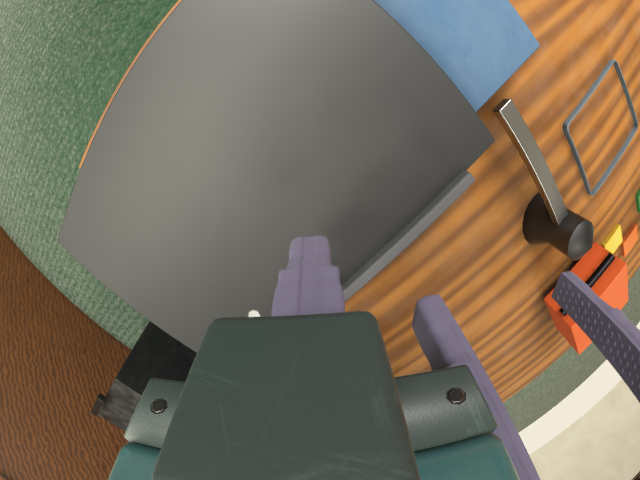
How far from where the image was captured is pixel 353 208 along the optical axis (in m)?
0.220

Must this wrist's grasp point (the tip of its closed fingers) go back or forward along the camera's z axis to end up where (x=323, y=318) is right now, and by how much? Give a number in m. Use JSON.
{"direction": "back", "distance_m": 0.120}

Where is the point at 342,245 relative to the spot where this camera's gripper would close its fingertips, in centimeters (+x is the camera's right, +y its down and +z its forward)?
(2.4, -0.1, 6.5)

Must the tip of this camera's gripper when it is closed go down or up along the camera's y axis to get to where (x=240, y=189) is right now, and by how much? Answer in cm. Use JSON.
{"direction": "up", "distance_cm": 4.4}

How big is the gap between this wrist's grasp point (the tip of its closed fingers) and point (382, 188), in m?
0.084

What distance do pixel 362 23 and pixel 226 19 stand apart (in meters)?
0.098

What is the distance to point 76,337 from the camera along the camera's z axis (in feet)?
3.996

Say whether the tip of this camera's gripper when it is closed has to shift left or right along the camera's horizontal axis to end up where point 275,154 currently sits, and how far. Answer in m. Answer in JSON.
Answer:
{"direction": "left", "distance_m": 0.027}

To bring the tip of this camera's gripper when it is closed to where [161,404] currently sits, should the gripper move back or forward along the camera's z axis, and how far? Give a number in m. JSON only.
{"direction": "back", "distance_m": 0.117}

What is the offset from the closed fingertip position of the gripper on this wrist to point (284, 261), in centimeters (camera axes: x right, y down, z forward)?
(-2.4, 1.2, 6.9)

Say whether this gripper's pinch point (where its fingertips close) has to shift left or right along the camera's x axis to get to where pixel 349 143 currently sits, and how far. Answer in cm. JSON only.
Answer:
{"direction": "right", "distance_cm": 2.7}

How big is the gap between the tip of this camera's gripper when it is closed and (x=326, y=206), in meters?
0.060

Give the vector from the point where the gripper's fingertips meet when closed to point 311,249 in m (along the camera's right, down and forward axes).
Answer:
(0.001, -0.001, -0.020)

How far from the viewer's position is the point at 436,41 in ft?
0.610

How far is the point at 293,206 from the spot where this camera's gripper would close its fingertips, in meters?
0.061

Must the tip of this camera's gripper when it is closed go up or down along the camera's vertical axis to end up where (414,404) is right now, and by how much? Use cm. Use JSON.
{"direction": "down", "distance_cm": 2.9}

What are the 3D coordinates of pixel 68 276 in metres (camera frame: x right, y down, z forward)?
(-1.520, 0.221, 1.257)

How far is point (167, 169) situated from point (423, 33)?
0.236 m

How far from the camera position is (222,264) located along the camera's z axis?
9.34 inches

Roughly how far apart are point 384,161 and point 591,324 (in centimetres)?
17.4
